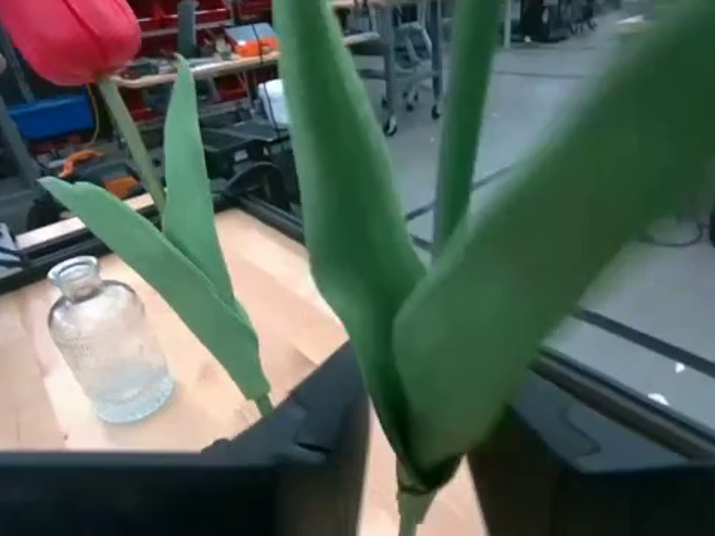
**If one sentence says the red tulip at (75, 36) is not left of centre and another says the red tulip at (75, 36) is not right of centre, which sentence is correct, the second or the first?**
the second

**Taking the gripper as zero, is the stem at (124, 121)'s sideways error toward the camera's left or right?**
left

